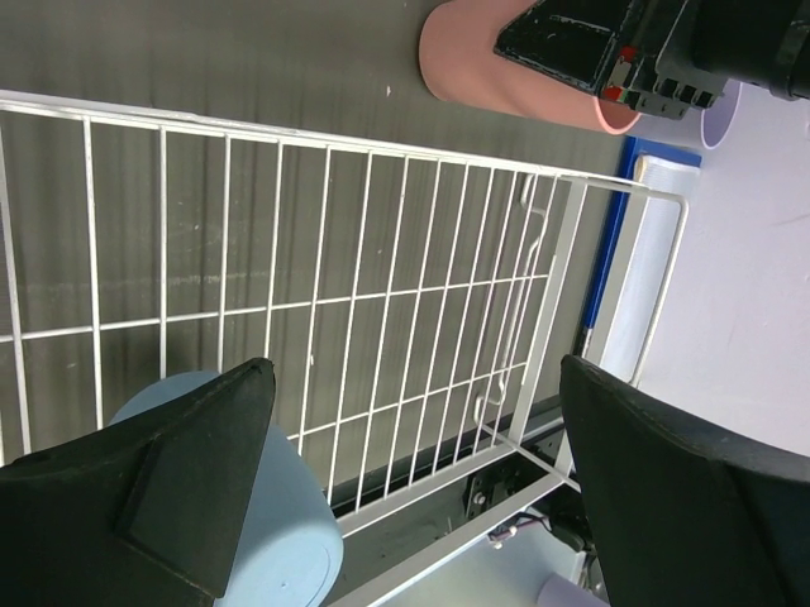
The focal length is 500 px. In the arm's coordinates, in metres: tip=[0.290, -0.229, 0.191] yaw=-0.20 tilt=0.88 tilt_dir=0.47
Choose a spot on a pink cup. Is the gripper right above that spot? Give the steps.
Pink cup: pixel (462, 70)
Where the gripper would land: (198, 257)
Gap right in the picture ≈ 0.152 m
Gap up in the picture ≈ 0.096 m
Picture right, in the arm's axes = (cos(yaw), sin(yaw)) = (cos(-0.20), sin(-0.20)) = (0.980, -0.199)
Picture up, in the arm's axes = (-sin(yaw), cos(yaw)) = (0.199, 0.980)
Move = gap right × picture right + gap up × picture up = 0.152 × (0.980, -0.199) + 0.096 × (0.199, 0.980) = (0.168, 0.064) m
Goal = tip + move = (0.290, -0.229) + (0.168, 0.064) = (0.458, -0.165) m
Length of the move = √(0.168² + 0.064²) = 0.180 m
Lined up (within 0.02 m)? 0.180 ≥ 0.02, so no
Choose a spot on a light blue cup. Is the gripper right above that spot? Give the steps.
Light blue cup: pixel (287, 559)
Where the gripper would land: (198, 257)
Gap right in the picture ≈ -0.035 m, after correcting for the viewing angle (in raw pixels, the point is right of the landing spot)
Gap up in the picture ≈ -0.074 m
Picture right, in the arm's axes = (cos(yaw), sin(yaw)) = (cos(-0.20), sin(-0.20)) = (0.980, -0.199)
Picture up, in the arm's axes = (-sin(yaw), cos(yaw)) = (0.199, 0.980)
Move = gap right × picture right + gap up × picture up = -0.035 × (0.980, -0.199) + (-0.074) × (0.199, 0.980) = (-0.049, -0.066) m
Goal = tip + move = (0.290, -0.229) + (-0.049, -0.066) = (0.241, -0.295) m
Length of the move = √((-0.049)² + (-0.066)²) = 0.082 m
Lined up (within 0.02 m)? 0.082 ≥ 0.02, so no
